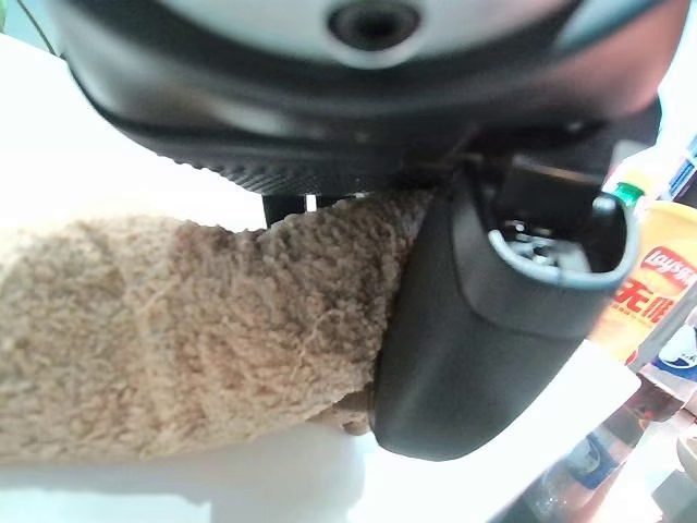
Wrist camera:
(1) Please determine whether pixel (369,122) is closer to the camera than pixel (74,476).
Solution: yes
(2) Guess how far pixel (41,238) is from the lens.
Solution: 6.9 centimetres
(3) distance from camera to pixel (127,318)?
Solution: 7.5 centimetres
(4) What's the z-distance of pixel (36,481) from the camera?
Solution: 7.8 centimetres
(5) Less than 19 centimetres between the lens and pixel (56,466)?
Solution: yes
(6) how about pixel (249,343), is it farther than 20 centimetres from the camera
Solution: no
